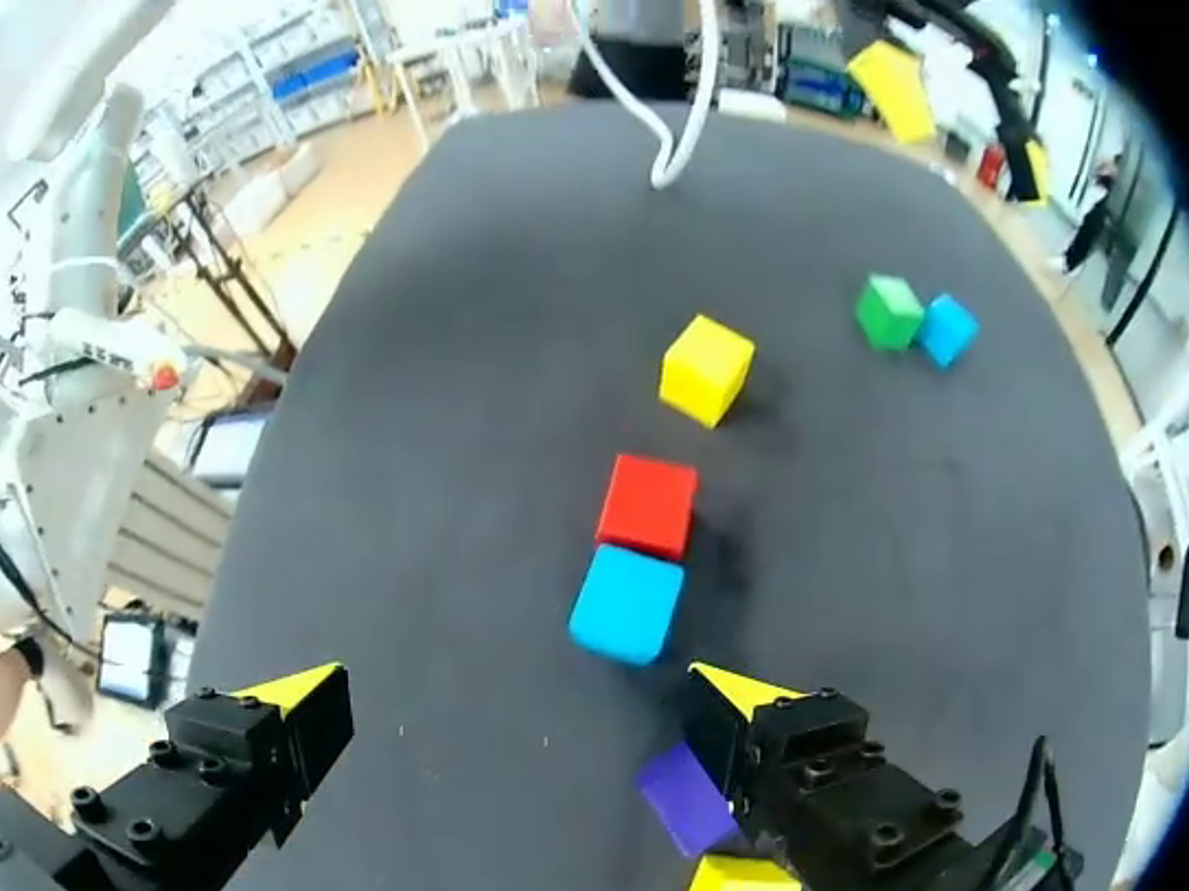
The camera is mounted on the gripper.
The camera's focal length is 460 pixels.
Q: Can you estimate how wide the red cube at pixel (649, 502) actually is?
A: approx. 0.030m
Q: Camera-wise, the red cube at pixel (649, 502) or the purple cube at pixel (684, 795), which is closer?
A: the purple cube
